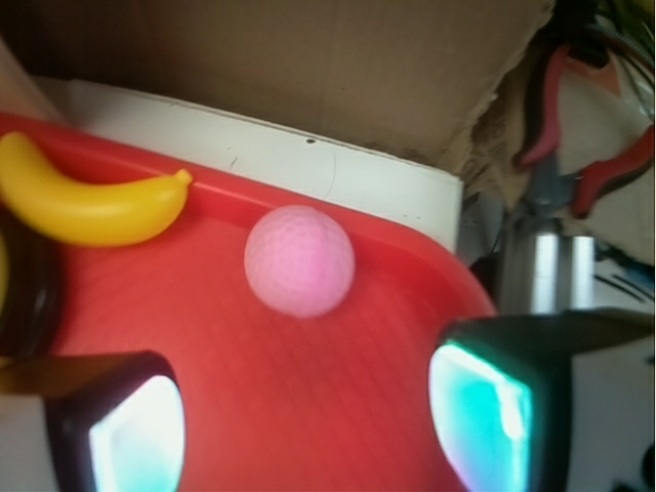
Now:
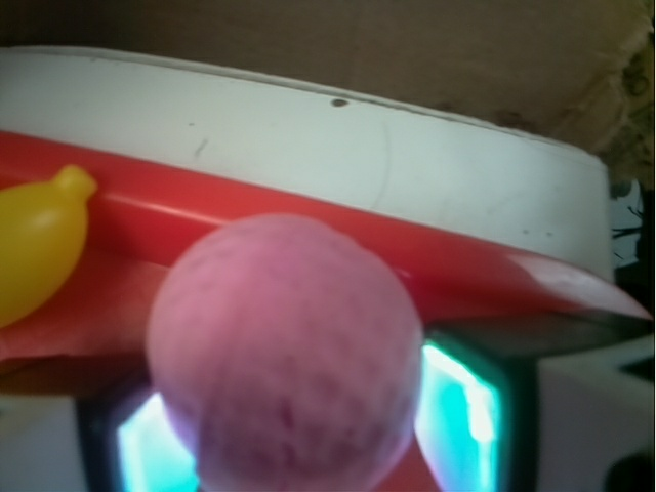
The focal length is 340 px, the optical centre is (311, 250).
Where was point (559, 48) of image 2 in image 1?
[435, 115]
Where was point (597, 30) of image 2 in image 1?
[455, 106]
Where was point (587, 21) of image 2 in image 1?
[449, 101]
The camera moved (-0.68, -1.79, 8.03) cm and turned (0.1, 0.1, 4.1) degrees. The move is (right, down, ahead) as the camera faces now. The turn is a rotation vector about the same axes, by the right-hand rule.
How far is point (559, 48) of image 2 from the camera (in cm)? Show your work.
In image 1: (435, 115)
Lens distortion: too large to triangulate
Estimated depth ~ 7.4 cm
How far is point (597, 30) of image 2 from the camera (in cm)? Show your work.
In image 1: (455, 106)
Lens distortion: too large to triangulate
Estimated depth ~ 6.8 cm
